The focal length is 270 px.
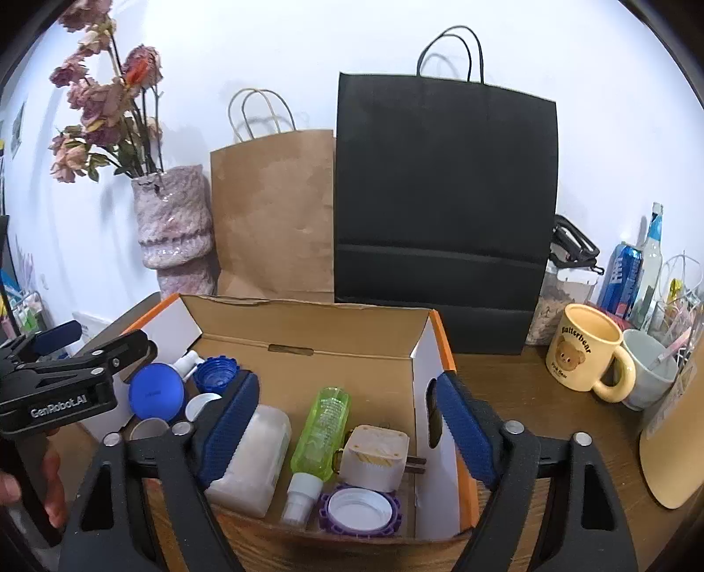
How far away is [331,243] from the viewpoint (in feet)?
1.10

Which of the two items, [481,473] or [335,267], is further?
[335,267]

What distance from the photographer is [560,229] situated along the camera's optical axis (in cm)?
24.9

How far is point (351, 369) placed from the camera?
293mm

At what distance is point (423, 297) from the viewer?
0.30 meters

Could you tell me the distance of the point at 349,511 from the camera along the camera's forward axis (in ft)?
0.43

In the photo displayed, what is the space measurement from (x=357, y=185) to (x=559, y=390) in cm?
33.3

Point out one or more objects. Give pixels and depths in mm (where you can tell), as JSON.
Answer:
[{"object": "yellow bear mug", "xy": [581, 352]}, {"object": "green bottle", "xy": [324, 431], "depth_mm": 188}, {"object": "white container", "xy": [255, 458], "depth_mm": 156}, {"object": "beige plug", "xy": [374, 456], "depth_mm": 153}, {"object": "pale cup", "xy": [651, 365]}, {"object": "black paper bag", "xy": [445, 211], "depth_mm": 258}]

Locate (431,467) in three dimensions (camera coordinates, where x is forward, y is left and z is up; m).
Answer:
(0.153, -0.057, -0.116)

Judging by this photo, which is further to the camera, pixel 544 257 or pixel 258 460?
pixel 544 257

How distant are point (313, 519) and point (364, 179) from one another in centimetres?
30.4

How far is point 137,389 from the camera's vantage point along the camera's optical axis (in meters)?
0.20

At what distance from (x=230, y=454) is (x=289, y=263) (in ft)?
0.97

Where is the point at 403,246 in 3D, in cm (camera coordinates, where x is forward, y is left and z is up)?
(28.1, -5.9, 5.6)

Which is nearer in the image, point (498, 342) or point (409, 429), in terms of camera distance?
point (409, 429)

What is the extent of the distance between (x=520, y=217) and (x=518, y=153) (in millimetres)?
71

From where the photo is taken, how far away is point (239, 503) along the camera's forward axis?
0.418 ft

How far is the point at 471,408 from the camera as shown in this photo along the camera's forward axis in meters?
0.08
